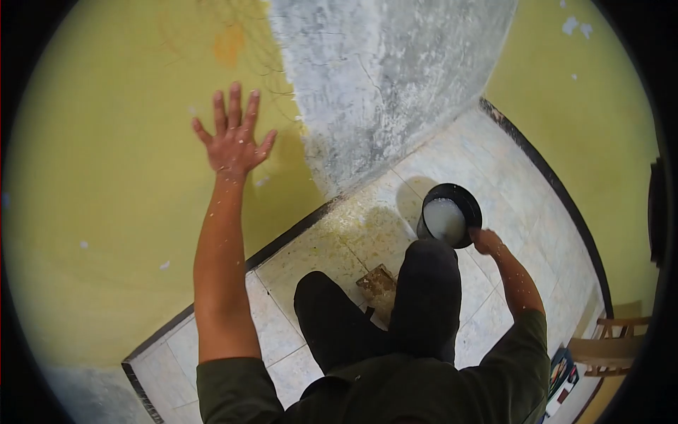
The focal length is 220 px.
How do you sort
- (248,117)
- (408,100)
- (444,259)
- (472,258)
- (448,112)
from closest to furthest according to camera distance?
1. (248,117)
2. (444,259)
3. (408,100)
4. (472,258)
5. (448,112)

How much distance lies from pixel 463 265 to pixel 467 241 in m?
0.241

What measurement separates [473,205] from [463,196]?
0.051 meters

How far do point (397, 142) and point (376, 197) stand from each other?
265mm

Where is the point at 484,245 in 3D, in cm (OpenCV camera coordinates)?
(42.5, 9.2, 50.4)

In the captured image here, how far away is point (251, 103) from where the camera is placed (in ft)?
1.007

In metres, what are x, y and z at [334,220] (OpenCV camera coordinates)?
(-0.002, 0.035, 0.932)

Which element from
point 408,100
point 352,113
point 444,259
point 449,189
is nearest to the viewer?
point 444,259

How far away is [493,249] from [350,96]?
53.3 centimetres

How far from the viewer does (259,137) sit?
387 mm

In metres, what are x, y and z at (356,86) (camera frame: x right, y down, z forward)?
(0.050, -0.290, 0.435)

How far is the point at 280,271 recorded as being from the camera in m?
0.883

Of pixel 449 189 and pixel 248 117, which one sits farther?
pixel 449 189

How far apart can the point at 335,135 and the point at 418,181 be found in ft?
1.860

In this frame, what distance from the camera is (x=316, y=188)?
718mm

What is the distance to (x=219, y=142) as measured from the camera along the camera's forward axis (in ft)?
1.026

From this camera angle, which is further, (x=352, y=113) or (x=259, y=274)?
(x=259, y=274)

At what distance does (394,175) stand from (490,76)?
0.883m

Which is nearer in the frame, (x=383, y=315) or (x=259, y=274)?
(x=383, y=315)

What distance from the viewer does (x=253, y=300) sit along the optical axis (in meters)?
0.849

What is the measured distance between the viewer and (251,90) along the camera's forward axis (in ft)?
0.964

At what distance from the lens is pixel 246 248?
72.7 cm

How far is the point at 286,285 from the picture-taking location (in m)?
0.866
